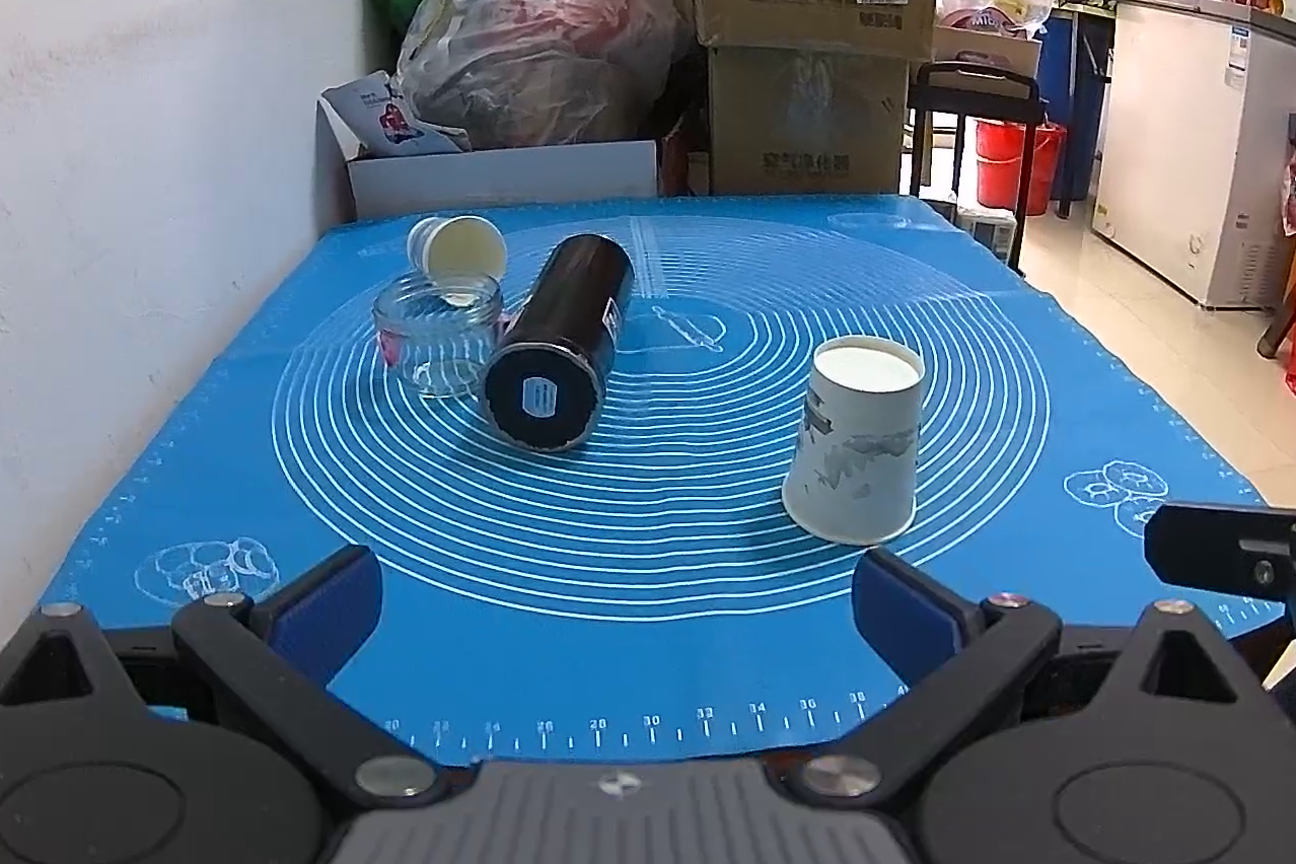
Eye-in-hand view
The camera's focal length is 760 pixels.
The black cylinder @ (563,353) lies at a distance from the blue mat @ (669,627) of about 15.2 centimetres.
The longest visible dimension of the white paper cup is 9.7 centimetres.
